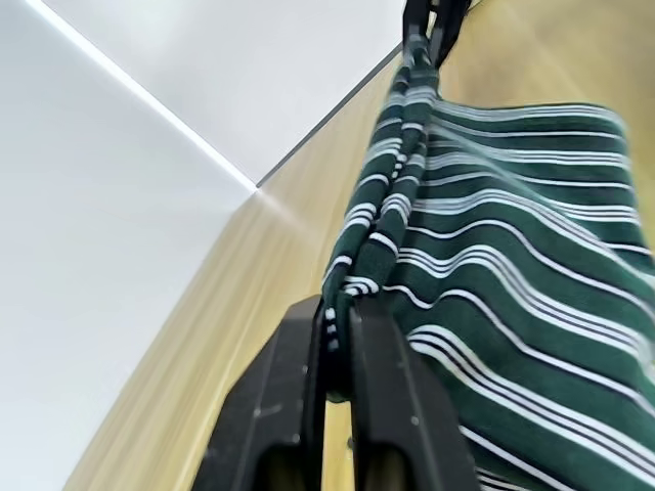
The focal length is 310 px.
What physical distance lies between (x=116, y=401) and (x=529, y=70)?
81.5cm

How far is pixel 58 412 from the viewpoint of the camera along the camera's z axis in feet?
1.78

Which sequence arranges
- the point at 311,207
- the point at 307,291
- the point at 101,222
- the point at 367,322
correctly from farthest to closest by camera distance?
the point at 101,222, the point at 311,207, the point at 307,291, the point at 367,322

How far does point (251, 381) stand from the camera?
62mm

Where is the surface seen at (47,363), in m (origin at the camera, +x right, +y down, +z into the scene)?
(-0.505, 0.173, 0.547)

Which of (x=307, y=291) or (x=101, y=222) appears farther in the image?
(x=101, y=222)

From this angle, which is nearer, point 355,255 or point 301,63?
point 355,255

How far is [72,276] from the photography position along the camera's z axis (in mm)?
603

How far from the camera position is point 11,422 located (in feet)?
1.63

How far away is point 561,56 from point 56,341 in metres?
0.83

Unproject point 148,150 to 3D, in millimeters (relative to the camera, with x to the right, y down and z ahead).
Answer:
(-452, -287, 770)

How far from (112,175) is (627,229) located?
0.86 m

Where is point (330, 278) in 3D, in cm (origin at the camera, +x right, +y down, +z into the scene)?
(0.0, 0.4, 9.3)

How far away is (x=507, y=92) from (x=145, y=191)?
75.8 centimetres

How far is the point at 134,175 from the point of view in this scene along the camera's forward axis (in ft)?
2.40

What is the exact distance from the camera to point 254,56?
2.296 ft

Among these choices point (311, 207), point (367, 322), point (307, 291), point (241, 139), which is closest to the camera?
point (367, 322)

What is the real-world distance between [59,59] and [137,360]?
68.0 centimetres

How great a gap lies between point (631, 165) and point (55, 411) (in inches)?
32.15

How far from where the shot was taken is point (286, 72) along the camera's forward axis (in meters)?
0.72

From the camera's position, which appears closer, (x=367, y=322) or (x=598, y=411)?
(x=367, y=322)

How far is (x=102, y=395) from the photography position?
59.1 centimetres

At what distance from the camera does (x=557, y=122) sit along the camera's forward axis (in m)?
0.20
